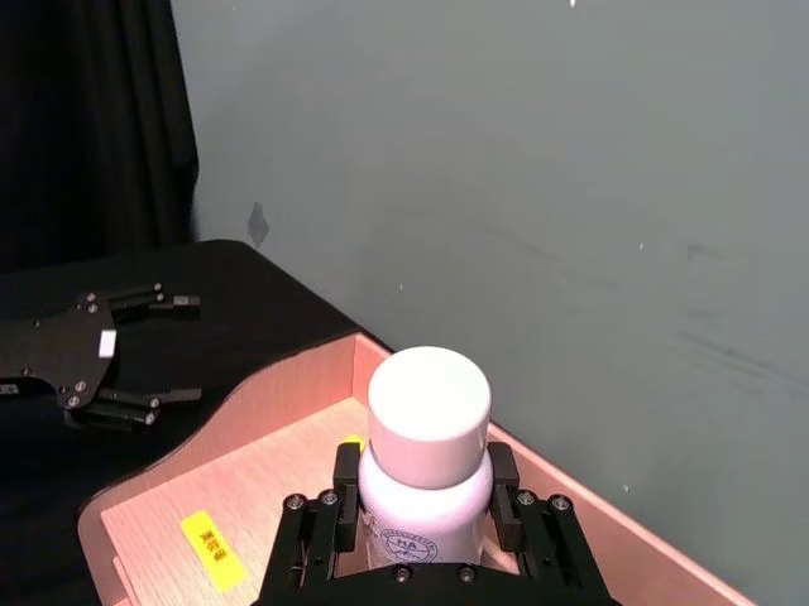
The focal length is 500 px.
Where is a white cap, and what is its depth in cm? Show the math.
Position in the image: (427, 392)
Endpoints: (430, 347), (430, 487)
Size in the image = 487 - 347 = 140 px
True size: about 3.8 cm
Depth = focal length * true size / size in the image = 500 * 3.8 / 140 = 13.6 cm
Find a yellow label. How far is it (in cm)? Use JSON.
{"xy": [225, 571], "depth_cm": 24.3}
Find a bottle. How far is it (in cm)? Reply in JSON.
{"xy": [425, 463], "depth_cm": 12.7}
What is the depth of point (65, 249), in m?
0.872
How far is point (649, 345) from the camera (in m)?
0.364
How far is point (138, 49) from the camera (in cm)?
80.1
